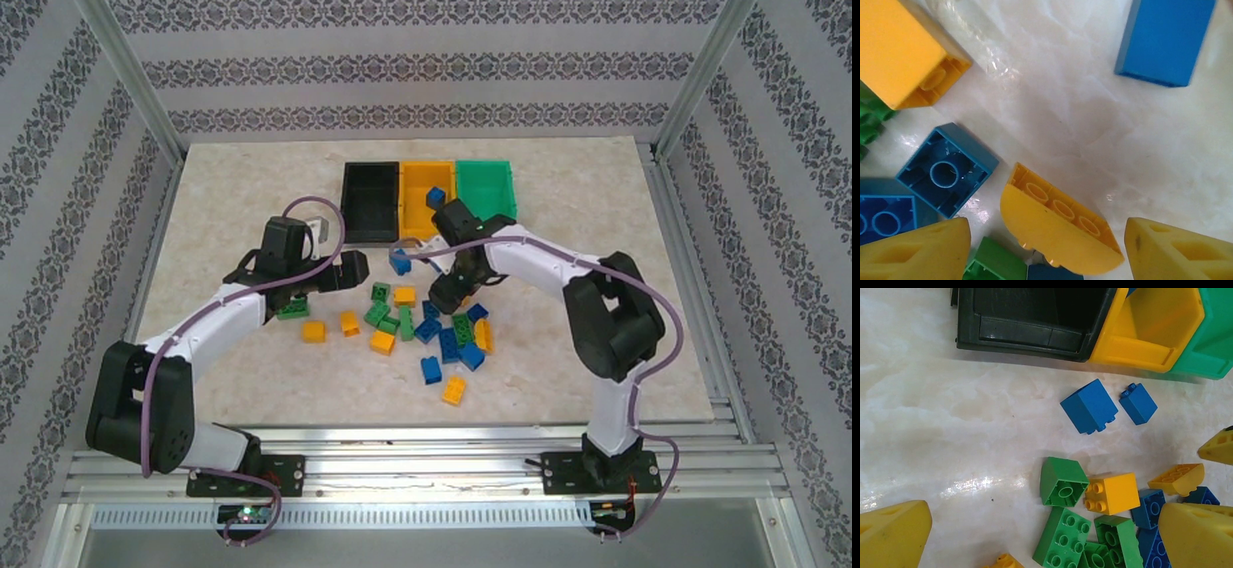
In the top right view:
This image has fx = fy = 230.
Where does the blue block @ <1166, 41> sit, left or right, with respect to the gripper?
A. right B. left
A

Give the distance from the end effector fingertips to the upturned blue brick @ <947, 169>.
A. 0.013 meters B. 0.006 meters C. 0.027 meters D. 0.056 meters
D

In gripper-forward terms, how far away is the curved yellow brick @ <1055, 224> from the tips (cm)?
0.6 centimeters

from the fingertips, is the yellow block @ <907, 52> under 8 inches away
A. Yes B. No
A

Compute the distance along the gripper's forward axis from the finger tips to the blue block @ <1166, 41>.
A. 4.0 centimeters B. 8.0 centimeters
A

